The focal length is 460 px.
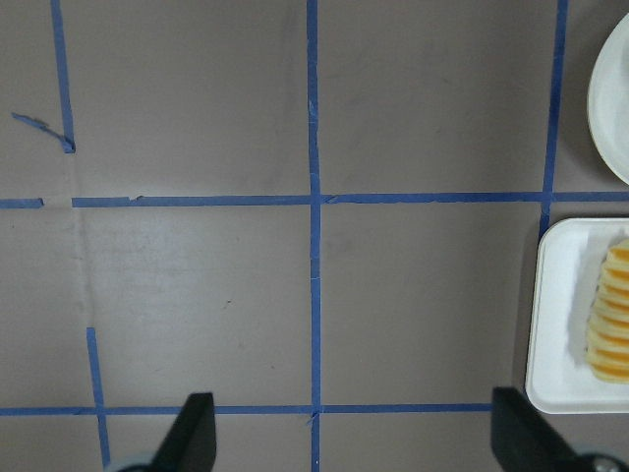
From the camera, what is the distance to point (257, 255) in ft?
1.577

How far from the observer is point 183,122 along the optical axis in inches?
17.80

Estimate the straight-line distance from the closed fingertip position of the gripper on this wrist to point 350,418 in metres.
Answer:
0.392

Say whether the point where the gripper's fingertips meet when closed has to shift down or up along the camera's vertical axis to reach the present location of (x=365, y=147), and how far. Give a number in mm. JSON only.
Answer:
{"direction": "up", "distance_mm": 146}

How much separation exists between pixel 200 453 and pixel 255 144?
363 mm

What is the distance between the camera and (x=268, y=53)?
439 millimetres

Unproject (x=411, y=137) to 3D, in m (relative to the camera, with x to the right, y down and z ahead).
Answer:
(0.094, -0.098, 0.455)

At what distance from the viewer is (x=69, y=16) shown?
0.431 meters

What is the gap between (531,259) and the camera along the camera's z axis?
482mm

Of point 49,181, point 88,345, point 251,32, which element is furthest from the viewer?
point 88,345

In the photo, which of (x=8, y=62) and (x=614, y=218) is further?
(x=614, y=218)

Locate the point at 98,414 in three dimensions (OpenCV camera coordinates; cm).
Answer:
(-24.9, 20.4, 52.1)

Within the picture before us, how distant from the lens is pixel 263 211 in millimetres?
471

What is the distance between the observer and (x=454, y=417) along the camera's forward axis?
0.521 metres

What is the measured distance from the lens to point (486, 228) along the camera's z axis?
475 millimetres

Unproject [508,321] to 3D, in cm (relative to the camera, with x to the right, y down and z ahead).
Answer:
(20.9, 9.2, 49.6)

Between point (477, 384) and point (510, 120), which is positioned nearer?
point (510, 120)

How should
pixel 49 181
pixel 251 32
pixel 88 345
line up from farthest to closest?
pixel 88 345, pixel 49 181, pixel 251 32

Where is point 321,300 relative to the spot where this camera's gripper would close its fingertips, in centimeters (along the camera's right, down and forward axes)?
(-0.6, 1.2, 33.1)

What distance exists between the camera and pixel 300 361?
1.662 feet

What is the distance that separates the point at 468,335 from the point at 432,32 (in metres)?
0.314

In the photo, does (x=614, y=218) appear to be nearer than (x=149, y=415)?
Yes

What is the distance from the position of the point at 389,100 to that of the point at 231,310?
0.272m

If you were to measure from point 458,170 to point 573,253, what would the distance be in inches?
5.98

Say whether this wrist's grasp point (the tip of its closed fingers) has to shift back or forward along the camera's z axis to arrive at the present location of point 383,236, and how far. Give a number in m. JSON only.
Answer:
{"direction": "forward", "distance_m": 0.317}

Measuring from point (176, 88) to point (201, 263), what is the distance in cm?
17.6

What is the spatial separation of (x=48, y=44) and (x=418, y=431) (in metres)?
0.560
